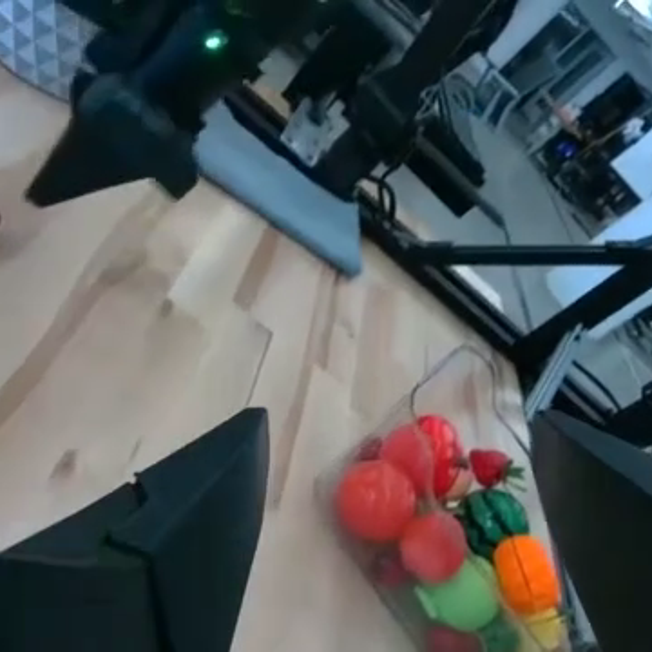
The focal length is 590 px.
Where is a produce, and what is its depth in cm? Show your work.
Location: (373, 500)
Edge pixels: (339, 483), (410, 519)
Size in the image = √((410 − 339)² + (519 − 483)²) = 80 px
True size ≈ 5.3 cm
Distance = focal length × true size ÷ size in the image = 590 × 5.3 ÷ 80 = 39.1 cm
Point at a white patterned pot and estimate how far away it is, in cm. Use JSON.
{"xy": [31, 33], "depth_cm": 43.0}
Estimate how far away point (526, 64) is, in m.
5.220
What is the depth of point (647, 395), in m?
0.903
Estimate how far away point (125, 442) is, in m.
0.330
